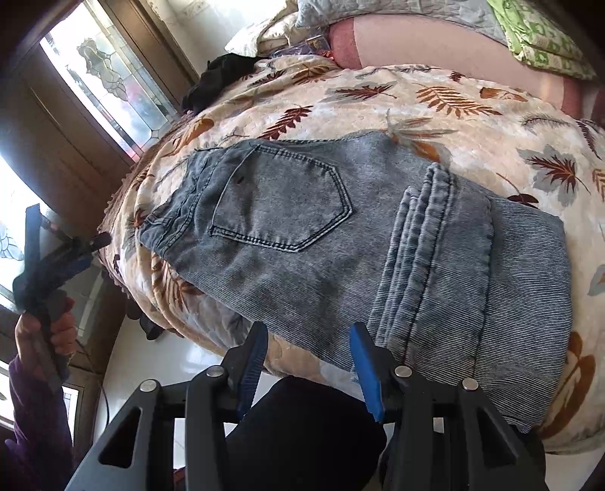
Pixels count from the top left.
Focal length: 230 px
Q1. Is the black garment at [219, 76] set back farther from the camera than the leaf-print bedspread at [434, 98]? True or false?
A1. true

Q2. Is the spot at [300, 157] or is the spot at [399, 116] the farther one from the camera?
A2. The spot at [399, 116] sits farther back.

Q3. Would you say the spot at [210, 388] lies more than 4 centimeters from where the camera is? True or false?
A3. true

